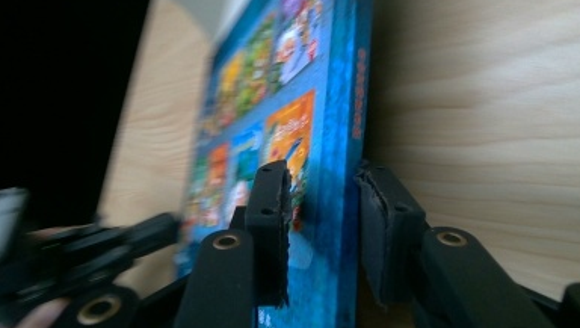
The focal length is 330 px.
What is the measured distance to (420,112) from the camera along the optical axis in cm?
13.9

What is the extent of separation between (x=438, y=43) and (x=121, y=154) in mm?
451

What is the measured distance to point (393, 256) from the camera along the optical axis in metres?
0.074

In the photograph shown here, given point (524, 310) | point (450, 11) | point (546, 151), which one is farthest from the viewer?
point (450, 11)

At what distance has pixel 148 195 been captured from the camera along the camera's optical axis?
0.353 m

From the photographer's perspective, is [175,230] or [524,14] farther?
[175,230]

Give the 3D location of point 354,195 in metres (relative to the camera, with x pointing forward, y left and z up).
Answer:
(0.096, -0.019, -0.009)

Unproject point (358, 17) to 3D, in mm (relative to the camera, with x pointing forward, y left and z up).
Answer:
(114, -24, 51)

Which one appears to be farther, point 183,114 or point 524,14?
point 183,114

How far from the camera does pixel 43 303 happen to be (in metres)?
0.224

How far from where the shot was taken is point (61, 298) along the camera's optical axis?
0.747 feet

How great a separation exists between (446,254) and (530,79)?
3.33 inches

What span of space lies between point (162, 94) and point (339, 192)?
13.94 inches

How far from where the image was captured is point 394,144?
144 millimetres

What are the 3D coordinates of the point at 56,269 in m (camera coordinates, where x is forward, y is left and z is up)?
(0.245, 0.175, -0.079)

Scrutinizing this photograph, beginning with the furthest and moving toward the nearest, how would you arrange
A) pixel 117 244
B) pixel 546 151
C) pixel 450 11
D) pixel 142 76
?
pixel 142 76, pixel 117 244, pixel 450 11, pixel 546 151

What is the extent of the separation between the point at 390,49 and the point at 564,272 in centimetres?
11.2

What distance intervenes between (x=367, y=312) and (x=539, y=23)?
0.395ft

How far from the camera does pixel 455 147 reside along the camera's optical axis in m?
0.125

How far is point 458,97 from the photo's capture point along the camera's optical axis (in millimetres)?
128

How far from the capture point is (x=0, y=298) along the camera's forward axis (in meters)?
0.217

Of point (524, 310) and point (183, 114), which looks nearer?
point (524, 310)
